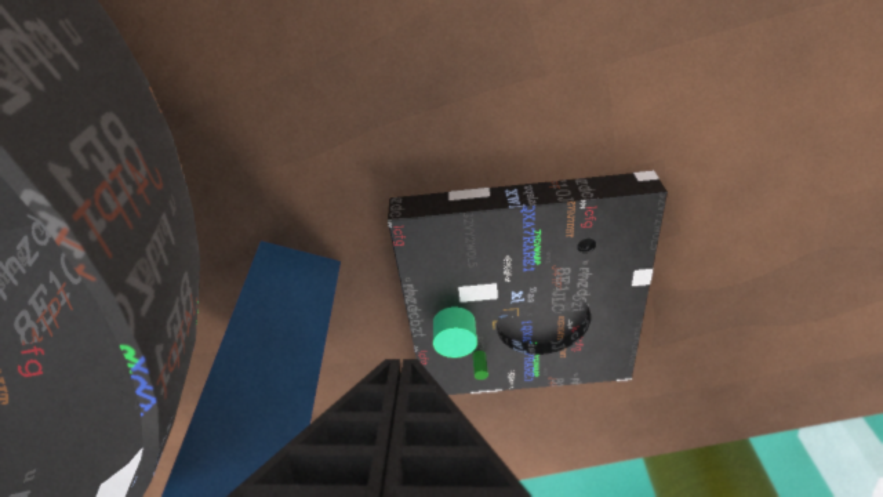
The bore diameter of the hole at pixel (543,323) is 4 centimeters.
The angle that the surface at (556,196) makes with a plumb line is 1 degree.
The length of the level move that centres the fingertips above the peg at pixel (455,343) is 6 centimeters.
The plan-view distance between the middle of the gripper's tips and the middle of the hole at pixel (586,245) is 6 centimeters.
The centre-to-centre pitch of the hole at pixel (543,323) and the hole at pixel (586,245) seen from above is 4 centimeters.
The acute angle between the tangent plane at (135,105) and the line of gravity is 15 degrees.
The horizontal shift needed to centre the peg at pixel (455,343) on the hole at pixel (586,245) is 6 centimeters.
